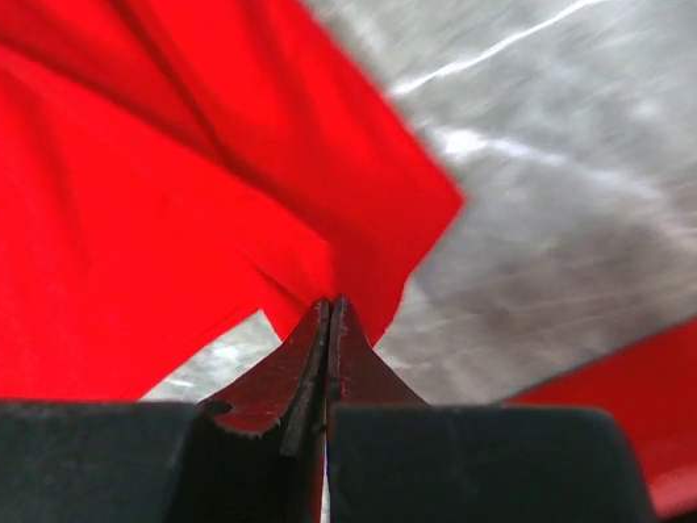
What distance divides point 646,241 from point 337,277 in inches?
4.83

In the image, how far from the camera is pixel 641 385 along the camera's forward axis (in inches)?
7.89

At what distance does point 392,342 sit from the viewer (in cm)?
23.3

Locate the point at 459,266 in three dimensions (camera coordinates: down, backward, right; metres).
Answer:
(0.002, -0.212, 0.046)

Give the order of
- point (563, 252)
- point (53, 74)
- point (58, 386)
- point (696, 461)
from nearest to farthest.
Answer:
point (696, 461) → point (53, 74) → point (563, 252) → point (58, 386)

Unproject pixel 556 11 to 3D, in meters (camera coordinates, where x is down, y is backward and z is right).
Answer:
(-0.082, -0.165, 0.068)

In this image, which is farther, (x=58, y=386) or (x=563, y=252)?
(x=58, y=386)

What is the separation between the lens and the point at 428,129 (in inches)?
7.33

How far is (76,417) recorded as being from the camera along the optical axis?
0.034 m

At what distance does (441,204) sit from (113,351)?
16.5 centimetres

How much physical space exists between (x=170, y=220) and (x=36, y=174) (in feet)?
0.180

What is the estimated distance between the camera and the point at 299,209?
199 millimetres

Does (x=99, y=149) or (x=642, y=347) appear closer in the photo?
(x=99, y=149)

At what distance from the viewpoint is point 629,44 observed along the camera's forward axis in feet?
0.551

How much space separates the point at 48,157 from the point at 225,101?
0.077m

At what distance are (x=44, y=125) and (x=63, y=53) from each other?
0.100 ft

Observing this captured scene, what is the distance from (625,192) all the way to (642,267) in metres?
0.035

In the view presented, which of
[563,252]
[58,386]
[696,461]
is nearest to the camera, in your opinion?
[696,461]

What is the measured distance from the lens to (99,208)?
21.0cm

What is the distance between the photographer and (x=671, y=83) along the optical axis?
0.566 feet

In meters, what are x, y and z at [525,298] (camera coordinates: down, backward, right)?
(0.016, -0.217, 0.074)

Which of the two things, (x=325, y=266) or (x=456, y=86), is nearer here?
(x=456, y=86)

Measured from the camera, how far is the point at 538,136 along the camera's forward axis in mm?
185
